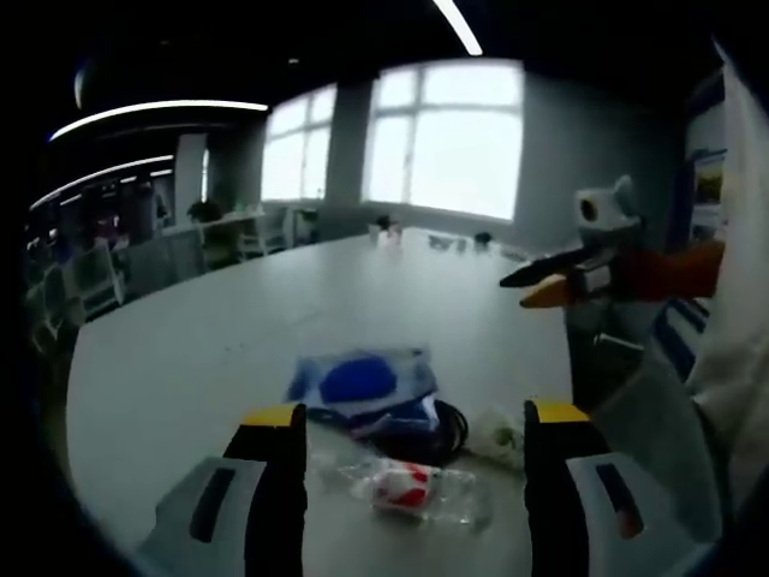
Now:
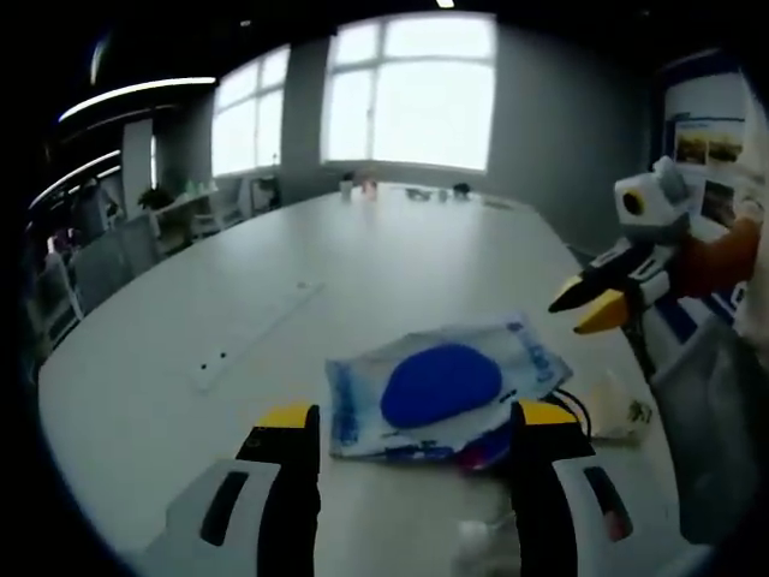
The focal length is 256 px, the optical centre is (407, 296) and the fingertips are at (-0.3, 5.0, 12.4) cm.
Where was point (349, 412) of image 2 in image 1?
[301, 387]
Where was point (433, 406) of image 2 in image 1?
[346, 391]
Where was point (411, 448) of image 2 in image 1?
[324, 411]
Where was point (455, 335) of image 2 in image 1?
[380, 353]
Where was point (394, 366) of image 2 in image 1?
[336, 365]
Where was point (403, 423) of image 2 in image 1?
[328, 399]
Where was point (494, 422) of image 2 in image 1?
[373, 408]
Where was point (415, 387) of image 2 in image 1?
[343, 380]
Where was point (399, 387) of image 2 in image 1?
[334, 378]
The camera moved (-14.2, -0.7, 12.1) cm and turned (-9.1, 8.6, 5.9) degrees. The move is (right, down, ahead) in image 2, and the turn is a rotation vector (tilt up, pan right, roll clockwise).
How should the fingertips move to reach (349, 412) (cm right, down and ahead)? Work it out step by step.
In image 1: (301, 387)
Lens distortion: too large to triangulate
Depth ~ 21.0 cm
Right of the camera ~ -5.2 cm
Down from the camera ~ 10.5 cm
Offset = (right, down, depth) - fingertips = (-5.2, 10.5, 21.0) - (-0.3, 5.0, 12.4) = (-4.9, 5.5, 8.6) cm
Would the fingertips close on that exact spot? no
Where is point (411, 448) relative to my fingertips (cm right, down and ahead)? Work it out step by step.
In image 1: (324, 411)
Lens distortion: too large to triangulate
Depth ~ 18.2 cm
Right of the camera ~ 0.3 cm
Down from the camera ~ 12.4 cm
Offset = (right, down, depth) - fingertips = (0.3, 12.4, 18.2) - (-0.3, 5.0, 12.4) = (0.6, 7.4, 5.8) cm
Would the fingertips close on that exact spot? no
